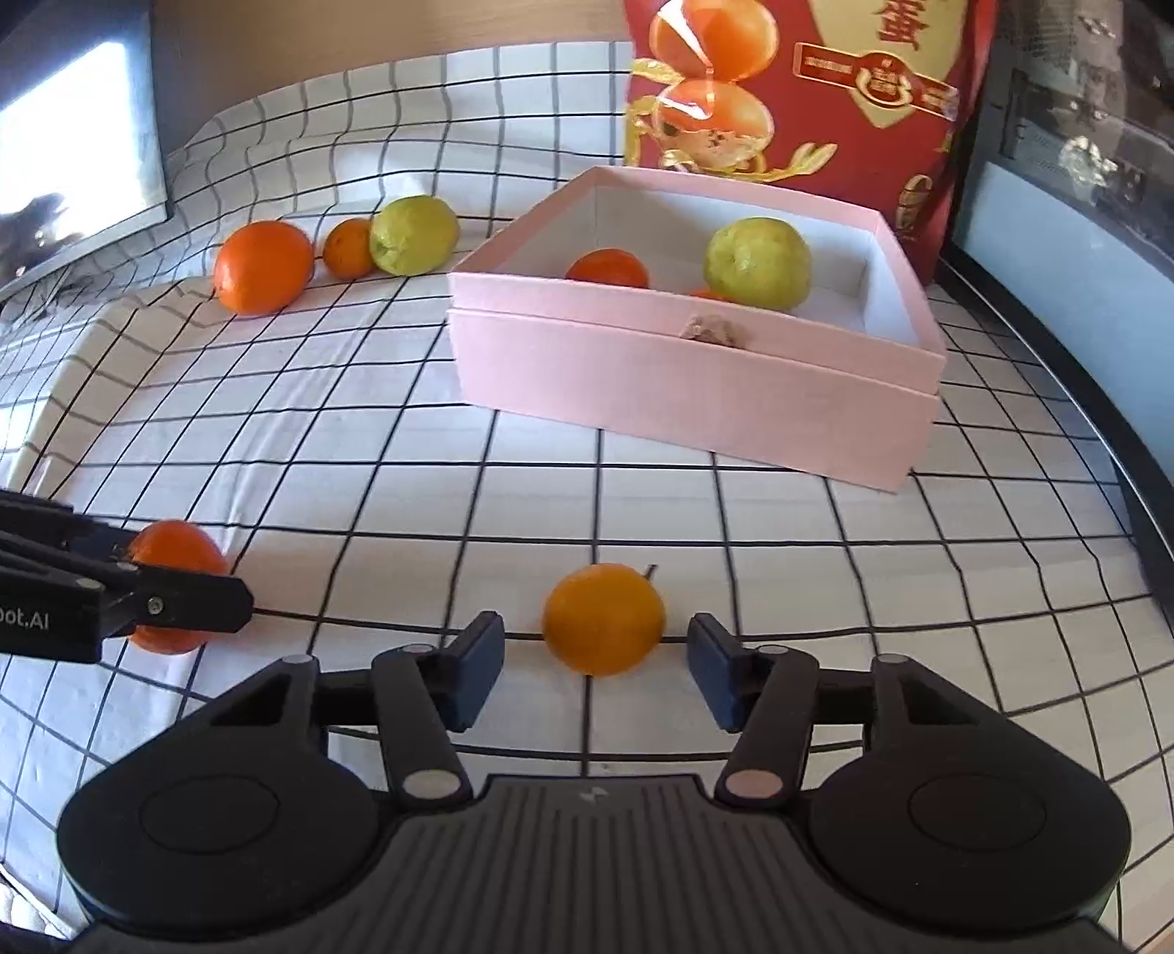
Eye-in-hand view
From what you can see, is the small yellow-orange fruit at (604, 618) too wide to fit between fingers opened to 2 centimetres? yep
Which direction, right or left, gets the small yellow-orange fruit at (604, 618) over to the red printed bag at (808, 81)? right
hey, quick one: if someone slid the small yellow-orange fruit at (604, 618) over to the green fruit at (758, 263), would it be getting closer to the camera or farther from it? farther
Would getting the small yellow-orange fruit at (604, 618) to the red printed bag at (808, 81) involve moving it closer to the camera or farther from the camera? farther
what move in the camera's directions, left/right, up/down and forward/back, gets the pink box at (683, 382) to where the green fruit at (758, 263) is? 5.5 centimetres right, then 8.3 centimetres up, then 6.3 centimetres forward
vertically in the picture, does the green fruit at (758, 263) go down or up to reach the small yellow-orange fruit at (604, 618)? down
Relative to the photo, should the red printed bag at (808, 81) be pushed down or up so it arrives at the green fruit at (758, 263)? down
